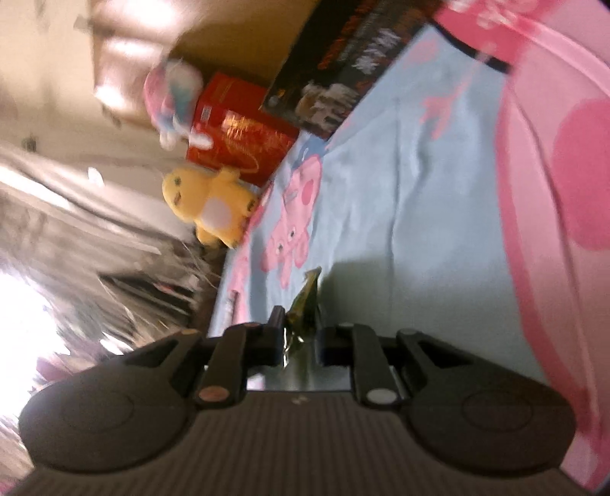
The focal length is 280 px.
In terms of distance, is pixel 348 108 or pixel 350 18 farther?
pixel 348 108

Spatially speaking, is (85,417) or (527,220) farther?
(527,220)

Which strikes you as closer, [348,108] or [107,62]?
[348,108]

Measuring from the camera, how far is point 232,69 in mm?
470

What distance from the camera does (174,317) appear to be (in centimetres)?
89.1

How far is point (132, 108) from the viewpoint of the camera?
0.617m

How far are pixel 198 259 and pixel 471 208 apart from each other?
3.072 feet

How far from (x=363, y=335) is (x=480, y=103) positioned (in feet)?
0.358

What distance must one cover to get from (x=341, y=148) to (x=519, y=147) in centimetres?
18.1

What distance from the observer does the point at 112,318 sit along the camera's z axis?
5.245 ft

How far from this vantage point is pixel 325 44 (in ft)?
0.640

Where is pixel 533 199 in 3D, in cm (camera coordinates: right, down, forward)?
(7.4, -1.4, 6.5)

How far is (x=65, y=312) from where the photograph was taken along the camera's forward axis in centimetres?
140.2

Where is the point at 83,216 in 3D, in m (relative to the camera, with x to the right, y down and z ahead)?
(-1.009, -0.134, 1.060)

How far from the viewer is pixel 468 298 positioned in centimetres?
8.2

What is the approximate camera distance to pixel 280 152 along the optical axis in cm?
52.2

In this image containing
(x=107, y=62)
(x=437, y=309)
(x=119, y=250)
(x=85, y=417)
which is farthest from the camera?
(x=119, y=250)

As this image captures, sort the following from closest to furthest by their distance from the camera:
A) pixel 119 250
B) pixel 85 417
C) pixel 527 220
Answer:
1. pixel 85 417
2. pixel 527 220
3. pixel 119 250

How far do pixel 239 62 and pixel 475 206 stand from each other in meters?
0.520

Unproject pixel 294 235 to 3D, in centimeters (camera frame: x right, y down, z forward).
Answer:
(-0.2, -1.0, 28.3)

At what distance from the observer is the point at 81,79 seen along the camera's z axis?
19.71 inches

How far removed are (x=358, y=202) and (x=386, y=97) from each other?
89 millimetres

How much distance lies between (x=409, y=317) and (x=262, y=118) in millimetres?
454
